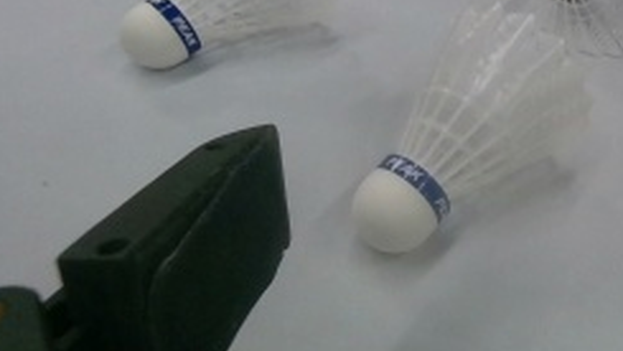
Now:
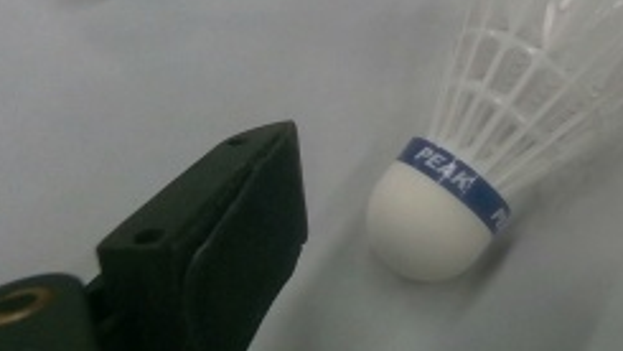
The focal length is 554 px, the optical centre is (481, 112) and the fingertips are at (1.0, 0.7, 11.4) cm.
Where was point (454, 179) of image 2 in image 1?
[413, 175]
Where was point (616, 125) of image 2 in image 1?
[524, 150]
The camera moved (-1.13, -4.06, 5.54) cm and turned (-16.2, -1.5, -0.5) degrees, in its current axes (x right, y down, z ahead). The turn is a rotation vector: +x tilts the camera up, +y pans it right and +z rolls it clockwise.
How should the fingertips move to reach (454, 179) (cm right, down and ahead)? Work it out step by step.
In image 1: (413, 175)
Lens distortion: small
With the camera's turn undone = (413, 175) rotated by (16.2, 1.5, 0.5) degrees = (427, 17)
Disparity in y = 17 - 179 = -162 px
Pixels from centre = 17 - 112 = -95 px
Depth = (focal length × move down - pixels from centre × move ahead) / disparity = (554 × (-4.06) - (-95) × 5.54) / (-162) = (-2249.24 - (-526.3)) / (-162) = -1722.94 / (-162) = 10.6 cm
Right of the camera = (x - centre x) × depth / focal length = (454 - 481) × 10.6 / 554 = -0.5 cm
Down from the camera = (y - centre y) × depth / focal length = (179 - 112) × 10.6 / 554 = 1.3 cm
From the fingertips = (right, down, depth) - fingertips = (-0.5, 1.3, 10.6) - (1.0, 0.7, 11.4) = (-1.5, 0.6, -0.8) cm
Between the fingers? yes
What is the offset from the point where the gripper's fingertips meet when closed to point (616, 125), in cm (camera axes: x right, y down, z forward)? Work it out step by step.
In image 1: (524, 150)
Lens distortion: small
With the camera's turn undone = (524, 150) rotated by (16.2, 1.5, 0.5) degrees = (540, -8)
Disparity in y = -8 - 125 = -133 px
Pixels from centre = -8 - 112 = -120 px
Depth = (focal length × move down - pixels from centre × move ahead) / disparity = (554 × (-4.06) - (-120) × 5.54) / (-133) = (-2249.24 - (-664.8)) / (-133) = -1584.44 / (-133) = 11.9 cm
Right of the camera = (x - centre x) × depth / focal length = (616 - 481) × 11.9 / 554 = 2.9 cm
Down from the camera = (y - centre y) × depth / focal length = (125 - 112) × 11.9 / 554 = 0.3 cm
From the fingertips = (right, down, depth) - fingertips = (2.9, 0.3, 11.9) - (1.0, 0.7, 11.4) = (1.9, -0.4, 0.5) cm
Between the fingers? maybe
